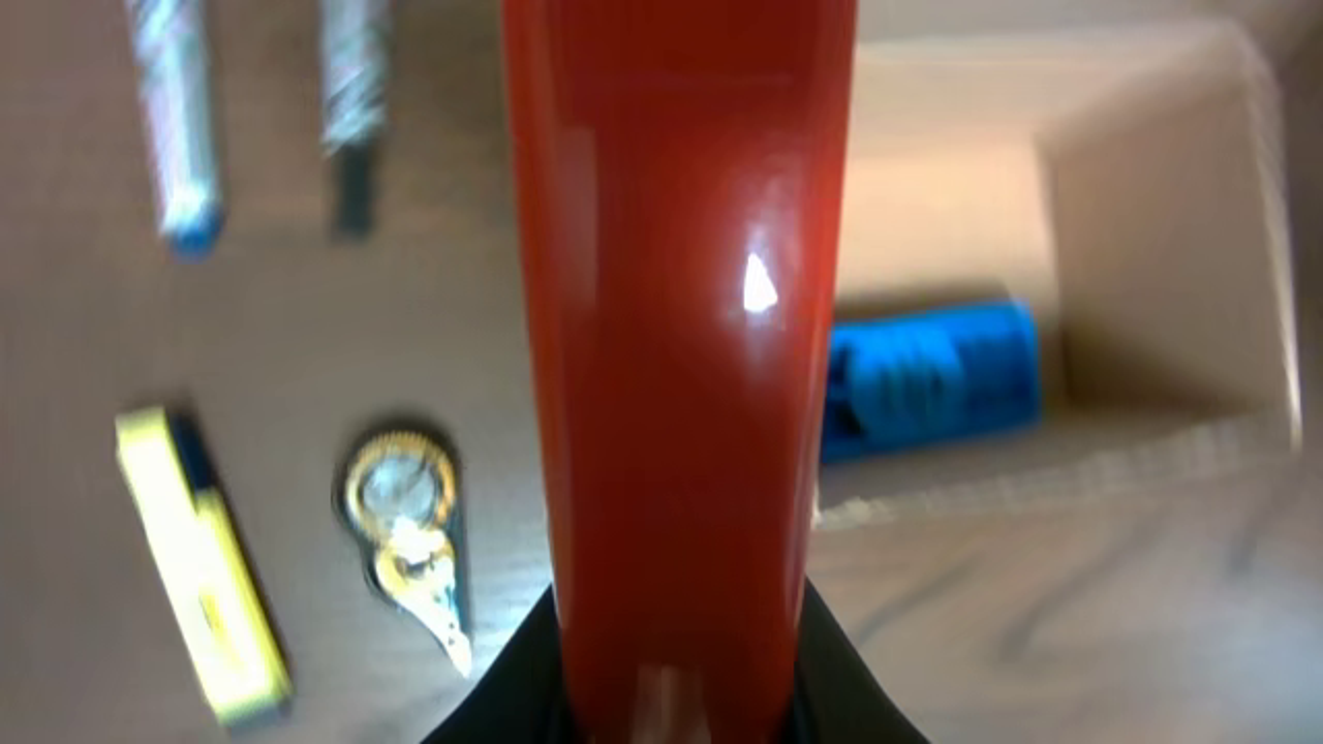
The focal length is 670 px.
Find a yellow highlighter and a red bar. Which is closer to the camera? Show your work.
Yellow highlighter: at (162, 461), depth ≈ 23.3 cm
Red bar: at (683, 94), depth ≈ 4.7 cm
Compare the depths: 4.7 < 23.3
Closer to the camera: red bar
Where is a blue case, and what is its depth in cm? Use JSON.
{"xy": [935, 381], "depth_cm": 28.2}
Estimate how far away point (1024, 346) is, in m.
0.297
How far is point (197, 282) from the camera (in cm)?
25.0
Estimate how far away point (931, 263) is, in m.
0.310
